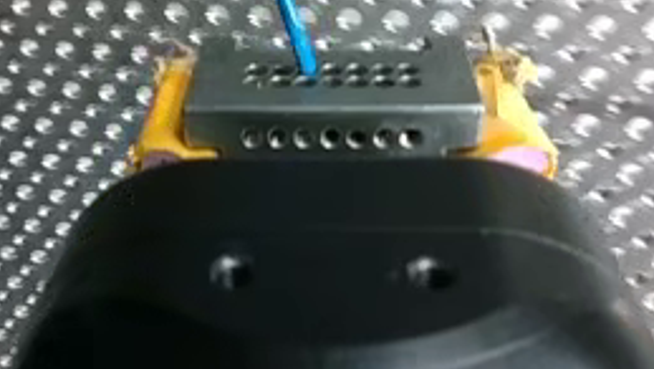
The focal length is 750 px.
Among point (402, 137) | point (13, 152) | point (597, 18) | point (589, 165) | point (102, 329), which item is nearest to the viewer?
point (102, 329)

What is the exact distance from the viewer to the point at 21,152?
15.85 inches

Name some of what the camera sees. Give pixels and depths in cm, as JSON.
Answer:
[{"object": "dark grey connector", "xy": [334, 94], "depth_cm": 12.3}]

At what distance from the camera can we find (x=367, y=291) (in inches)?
3.00

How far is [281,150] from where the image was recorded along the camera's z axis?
125 mm

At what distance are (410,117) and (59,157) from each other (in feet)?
1.03

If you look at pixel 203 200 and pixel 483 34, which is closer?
pixel 203 200

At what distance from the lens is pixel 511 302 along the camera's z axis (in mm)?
76

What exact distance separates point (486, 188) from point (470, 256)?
0.51 inches

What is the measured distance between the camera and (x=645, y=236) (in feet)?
1.09

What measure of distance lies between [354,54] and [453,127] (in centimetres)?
2.3

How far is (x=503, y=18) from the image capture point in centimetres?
30.6

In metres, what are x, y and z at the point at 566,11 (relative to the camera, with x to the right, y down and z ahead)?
(0.093, -0.067, 0.299)

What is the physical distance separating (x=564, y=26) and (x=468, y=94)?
0.20 metres

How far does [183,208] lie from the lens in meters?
0.09

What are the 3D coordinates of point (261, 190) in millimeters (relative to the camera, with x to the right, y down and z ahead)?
(-8, 1, 90)

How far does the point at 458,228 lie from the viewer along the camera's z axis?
0.09 metres

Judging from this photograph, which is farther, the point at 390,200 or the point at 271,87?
the point at 271,87
